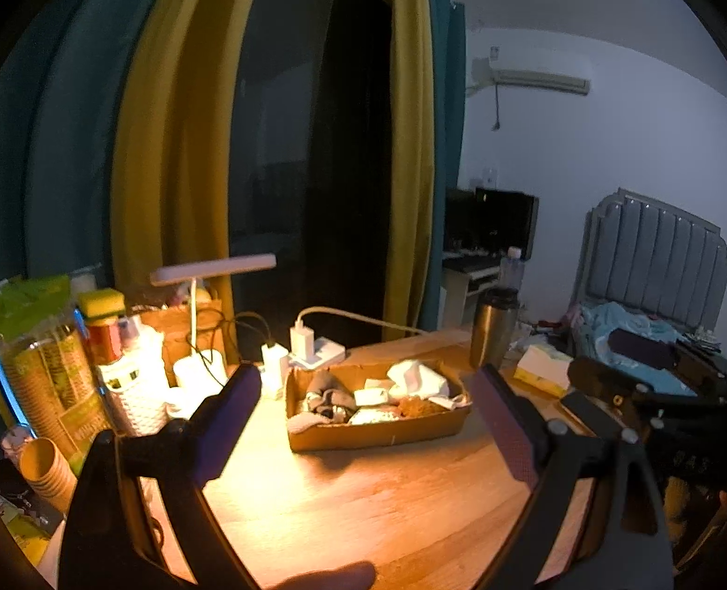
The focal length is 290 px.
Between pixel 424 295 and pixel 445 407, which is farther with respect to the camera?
pixel 424 295

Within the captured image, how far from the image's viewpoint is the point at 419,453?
362 millimetres

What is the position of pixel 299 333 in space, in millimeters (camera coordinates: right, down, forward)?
(-120, 72, 527)

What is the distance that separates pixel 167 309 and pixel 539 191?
7.297 feet

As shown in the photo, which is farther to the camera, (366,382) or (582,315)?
(582,315)

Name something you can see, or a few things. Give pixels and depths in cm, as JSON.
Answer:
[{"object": "cardboard box", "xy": [380, 434], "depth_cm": 35.4}]

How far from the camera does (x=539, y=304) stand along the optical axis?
1927mm

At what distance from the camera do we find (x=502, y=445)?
0.082 m

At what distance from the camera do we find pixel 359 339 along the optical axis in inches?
49.41

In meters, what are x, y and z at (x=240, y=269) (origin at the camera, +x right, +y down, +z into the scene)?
(-0.137, -0.028, 0.299)

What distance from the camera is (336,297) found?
1.196m

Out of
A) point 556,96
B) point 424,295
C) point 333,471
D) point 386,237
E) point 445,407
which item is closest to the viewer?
point 333,471

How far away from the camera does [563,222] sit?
1668 millimetres

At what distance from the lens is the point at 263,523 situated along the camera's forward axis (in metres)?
0.237

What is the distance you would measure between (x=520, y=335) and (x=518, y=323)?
1566 millimetres

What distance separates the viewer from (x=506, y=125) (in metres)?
1.701

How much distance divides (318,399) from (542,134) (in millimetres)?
2261

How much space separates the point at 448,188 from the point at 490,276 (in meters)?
0.567
